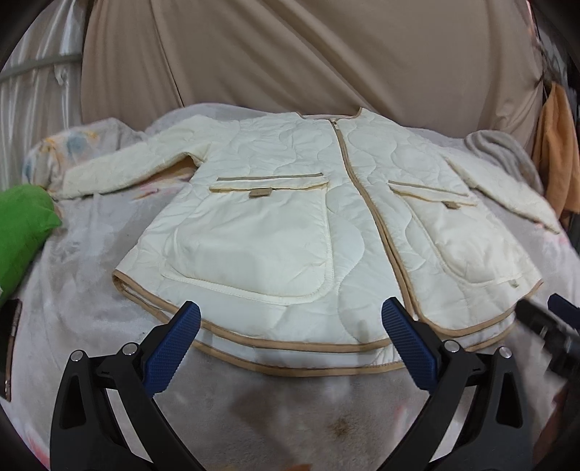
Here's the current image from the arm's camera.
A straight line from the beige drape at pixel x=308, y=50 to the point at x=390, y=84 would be 10 inches long.
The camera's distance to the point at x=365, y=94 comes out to 20 inches.
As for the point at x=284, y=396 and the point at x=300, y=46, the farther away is the point at x=300, y=46.
